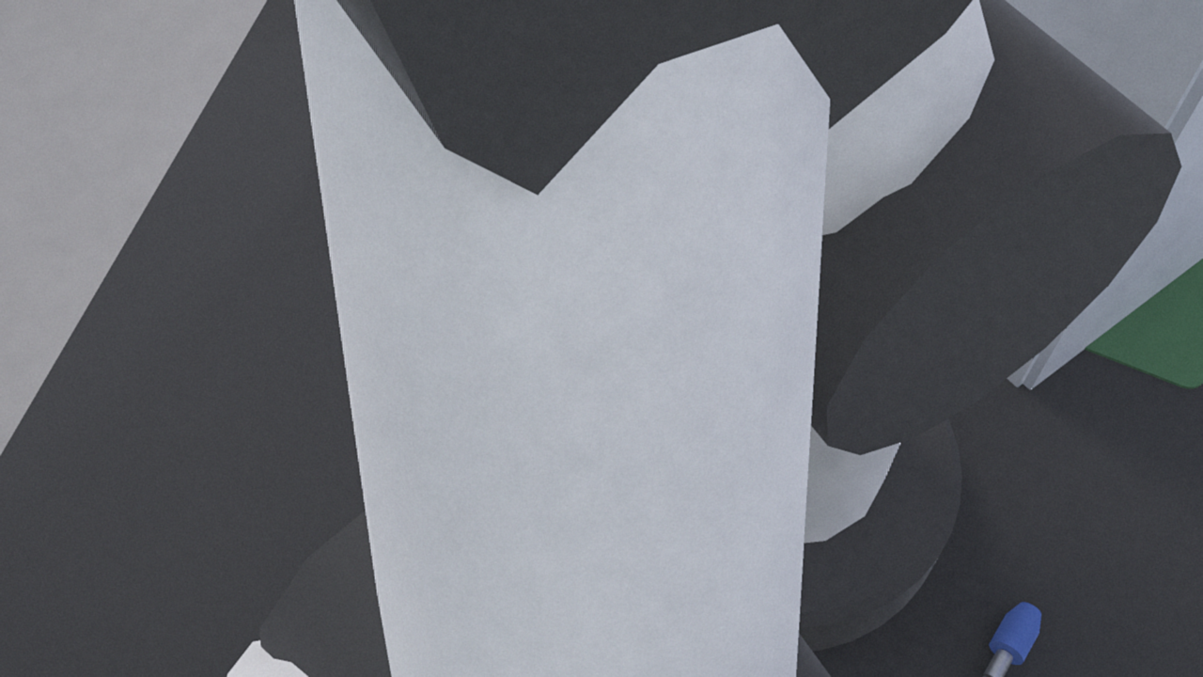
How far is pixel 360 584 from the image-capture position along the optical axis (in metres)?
0.22

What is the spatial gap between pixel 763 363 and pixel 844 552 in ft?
0.85

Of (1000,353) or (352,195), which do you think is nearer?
(352,195)

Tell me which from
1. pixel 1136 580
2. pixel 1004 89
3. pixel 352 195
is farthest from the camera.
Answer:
pixel 1136 580

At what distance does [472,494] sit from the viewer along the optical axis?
0.17 m

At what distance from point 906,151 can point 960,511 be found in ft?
0.87

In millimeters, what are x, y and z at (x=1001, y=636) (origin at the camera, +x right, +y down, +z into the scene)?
(148, 110, 415)

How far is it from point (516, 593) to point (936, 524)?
0.28m

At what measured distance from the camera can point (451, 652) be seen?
185 mm

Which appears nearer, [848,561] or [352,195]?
[352,195]

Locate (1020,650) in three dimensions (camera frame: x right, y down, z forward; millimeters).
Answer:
(153, 114, 411)

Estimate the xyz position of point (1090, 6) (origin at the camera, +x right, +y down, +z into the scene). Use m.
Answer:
(0.157, -0.106, 0.361)

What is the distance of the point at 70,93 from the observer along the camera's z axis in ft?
5.14

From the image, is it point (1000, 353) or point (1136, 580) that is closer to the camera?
point (1000, 353)

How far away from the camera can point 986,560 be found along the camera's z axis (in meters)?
0.44

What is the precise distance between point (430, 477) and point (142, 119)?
1525 millimetres

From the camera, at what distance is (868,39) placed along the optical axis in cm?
16.0

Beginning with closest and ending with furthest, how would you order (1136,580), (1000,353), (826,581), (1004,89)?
(1004,89)
(1000,353)
(826,581)
(1136,580)

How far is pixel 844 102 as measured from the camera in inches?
6.65

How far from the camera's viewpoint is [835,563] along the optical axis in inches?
15.99

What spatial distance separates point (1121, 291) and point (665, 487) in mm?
367

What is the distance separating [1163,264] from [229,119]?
45.3 cm

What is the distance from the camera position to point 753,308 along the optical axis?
0.16 m
